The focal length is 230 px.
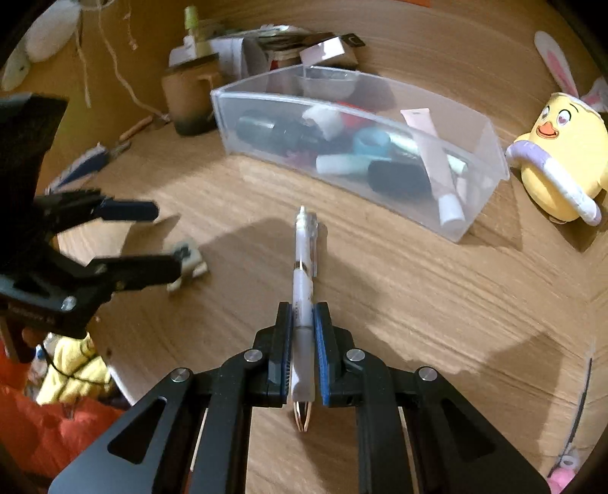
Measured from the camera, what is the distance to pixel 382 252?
0.507 feet

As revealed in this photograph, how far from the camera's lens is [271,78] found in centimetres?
22.3

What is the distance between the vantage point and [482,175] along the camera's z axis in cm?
10.5

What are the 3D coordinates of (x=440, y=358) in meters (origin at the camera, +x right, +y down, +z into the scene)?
(0.081, 0.061, 0.107)

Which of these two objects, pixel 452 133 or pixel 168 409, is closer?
pixel 168 409

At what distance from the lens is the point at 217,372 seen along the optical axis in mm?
73

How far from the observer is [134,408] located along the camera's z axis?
1.81 inches

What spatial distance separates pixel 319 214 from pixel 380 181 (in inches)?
2.10

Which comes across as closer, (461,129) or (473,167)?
(473,167)

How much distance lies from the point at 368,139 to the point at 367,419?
155 millimetres

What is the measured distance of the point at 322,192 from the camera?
193 millimetres

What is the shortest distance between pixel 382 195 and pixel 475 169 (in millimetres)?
78

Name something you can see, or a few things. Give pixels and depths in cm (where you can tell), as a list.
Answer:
- clear box (475, 160)
- pen (304, 274): 13.6 cm

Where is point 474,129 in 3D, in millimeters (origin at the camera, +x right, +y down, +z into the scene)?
(201, -142, 186)

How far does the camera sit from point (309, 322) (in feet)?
0.386

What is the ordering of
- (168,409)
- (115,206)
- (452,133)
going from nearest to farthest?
(168,409) < (115,206) < (452,133)

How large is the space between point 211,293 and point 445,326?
14.9cm

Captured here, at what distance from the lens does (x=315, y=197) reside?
0.623 ft
